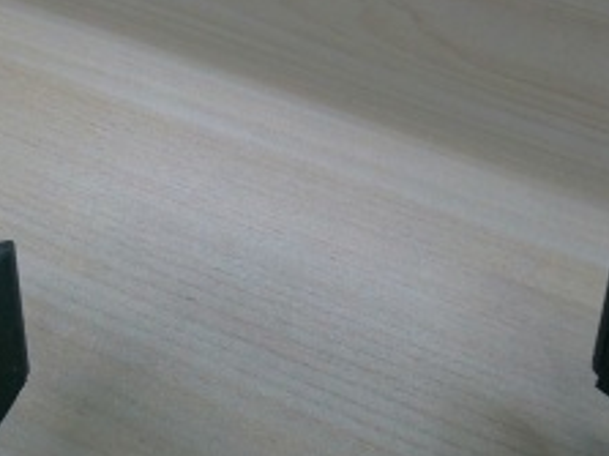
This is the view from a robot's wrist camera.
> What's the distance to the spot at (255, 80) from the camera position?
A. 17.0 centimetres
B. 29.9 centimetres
A
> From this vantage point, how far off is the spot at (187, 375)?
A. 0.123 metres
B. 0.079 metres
A
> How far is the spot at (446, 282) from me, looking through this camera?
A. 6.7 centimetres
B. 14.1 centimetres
B
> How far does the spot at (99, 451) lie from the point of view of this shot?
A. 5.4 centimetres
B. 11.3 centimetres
B
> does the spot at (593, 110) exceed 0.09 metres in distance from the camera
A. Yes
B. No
A
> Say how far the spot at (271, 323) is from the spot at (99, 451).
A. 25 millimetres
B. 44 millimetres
B
